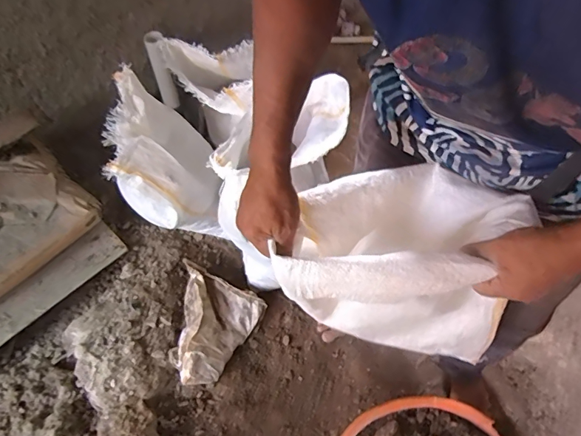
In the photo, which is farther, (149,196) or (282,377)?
(282,377)

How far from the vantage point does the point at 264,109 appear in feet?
1.529

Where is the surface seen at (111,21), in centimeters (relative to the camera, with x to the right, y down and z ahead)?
(-52.4, -57.6, 123.0)

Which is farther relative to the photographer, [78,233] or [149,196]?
[78,233]

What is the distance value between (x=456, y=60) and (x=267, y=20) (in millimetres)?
217

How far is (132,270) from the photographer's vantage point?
117.9cm

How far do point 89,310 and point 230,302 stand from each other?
0.376 metres

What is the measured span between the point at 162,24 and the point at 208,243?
2.438ft

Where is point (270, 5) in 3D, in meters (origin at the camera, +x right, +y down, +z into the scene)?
(-0.020, -0.212, 0.419)

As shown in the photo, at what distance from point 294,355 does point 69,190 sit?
0.738 metres

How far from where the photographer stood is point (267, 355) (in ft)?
3.704

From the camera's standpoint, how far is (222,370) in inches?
41.85

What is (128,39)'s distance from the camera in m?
1.317

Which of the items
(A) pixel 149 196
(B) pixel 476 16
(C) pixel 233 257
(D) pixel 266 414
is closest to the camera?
(B) pixel 476 16

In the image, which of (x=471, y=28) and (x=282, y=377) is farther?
(x=282, y=377)

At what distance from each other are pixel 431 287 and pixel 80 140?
124.5 cm

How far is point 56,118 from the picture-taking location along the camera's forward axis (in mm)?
1262

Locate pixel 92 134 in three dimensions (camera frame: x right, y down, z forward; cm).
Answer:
(-64.7, -27.3, 137.0)

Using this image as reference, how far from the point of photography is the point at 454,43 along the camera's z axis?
0.915 ft

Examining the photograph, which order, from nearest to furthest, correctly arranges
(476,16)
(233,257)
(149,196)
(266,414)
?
(476,16), (149,196), (266,414), (233,257)

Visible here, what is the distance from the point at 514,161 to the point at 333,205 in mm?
218

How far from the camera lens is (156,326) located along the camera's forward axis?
1083 millimetres

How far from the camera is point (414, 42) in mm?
295
